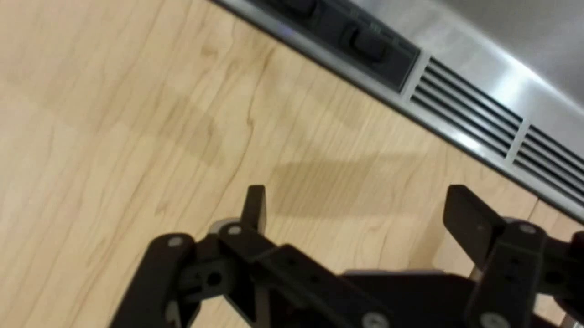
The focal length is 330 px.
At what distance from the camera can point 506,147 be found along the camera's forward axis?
0.723 ft

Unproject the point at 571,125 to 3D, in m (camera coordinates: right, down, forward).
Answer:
(0.190, -0.027, 0.230)

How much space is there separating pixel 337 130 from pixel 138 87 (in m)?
0.107

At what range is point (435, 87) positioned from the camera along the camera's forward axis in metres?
0.203

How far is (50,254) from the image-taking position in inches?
6.39

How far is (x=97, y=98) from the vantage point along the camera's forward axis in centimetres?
16.1

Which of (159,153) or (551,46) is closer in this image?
(159,153)

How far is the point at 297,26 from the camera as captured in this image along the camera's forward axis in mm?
179

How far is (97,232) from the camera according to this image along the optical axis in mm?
167

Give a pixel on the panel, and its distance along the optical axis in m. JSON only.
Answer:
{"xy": [395, 68], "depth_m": 0.195}

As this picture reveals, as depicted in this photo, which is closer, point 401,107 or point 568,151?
point 401,107

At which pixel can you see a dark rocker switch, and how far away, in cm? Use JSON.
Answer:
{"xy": [369, 44], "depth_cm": 18.5}

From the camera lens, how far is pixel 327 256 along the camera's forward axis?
19.7 centimetres

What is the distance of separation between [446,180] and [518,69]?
0.085 m

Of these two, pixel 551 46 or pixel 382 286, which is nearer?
pixel 382 286

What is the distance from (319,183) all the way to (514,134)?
0.137 meters

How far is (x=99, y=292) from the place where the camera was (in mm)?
169

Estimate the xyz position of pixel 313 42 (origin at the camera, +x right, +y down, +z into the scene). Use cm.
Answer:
(1.0, -6.7, 18.2)

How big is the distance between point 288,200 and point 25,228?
0.128 meters
